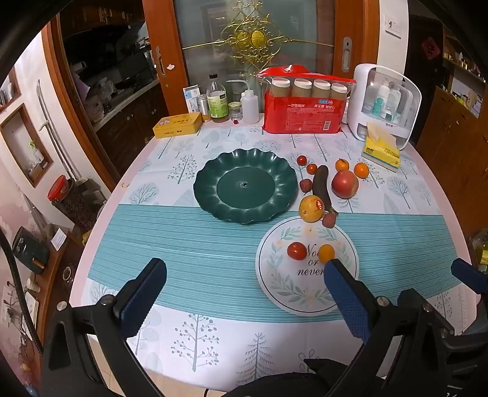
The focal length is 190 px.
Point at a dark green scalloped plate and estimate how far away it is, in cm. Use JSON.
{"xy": [207, 183], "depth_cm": 44.8}
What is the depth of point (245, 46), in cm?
51.3
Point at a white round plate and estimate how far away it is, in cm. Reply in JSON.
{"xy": [274, 281], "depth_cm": 30.5}
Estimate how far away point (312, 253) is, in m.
0.331
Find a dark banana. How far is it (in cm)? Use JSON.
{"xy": [321, 183], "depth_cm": 40.0}
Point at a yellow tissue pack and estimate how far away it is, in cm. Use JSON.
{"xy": [381, 150], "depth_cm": 44.2}
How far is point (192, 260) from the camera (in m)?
0.341
